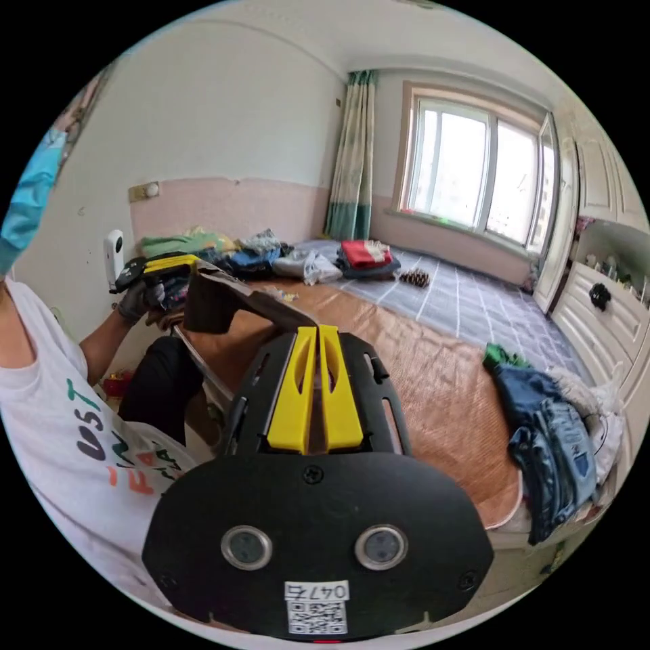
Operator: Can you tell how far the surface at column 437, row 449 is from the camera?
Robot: 0.45 meters
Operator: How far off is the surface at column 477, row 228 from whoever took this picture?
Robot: 1.95 meters
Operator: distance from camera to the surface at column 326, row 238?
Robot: 2.72 meters
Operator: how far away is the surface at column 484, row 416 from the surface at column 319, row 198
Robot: 2.96 meters
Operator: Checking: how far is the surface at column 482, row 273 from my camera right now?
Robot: 2.04 meters
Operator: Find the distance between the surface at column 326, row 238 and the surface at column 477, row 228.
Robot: 2.24 meters
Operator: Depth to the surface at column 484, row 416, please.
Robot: 0.51 meters
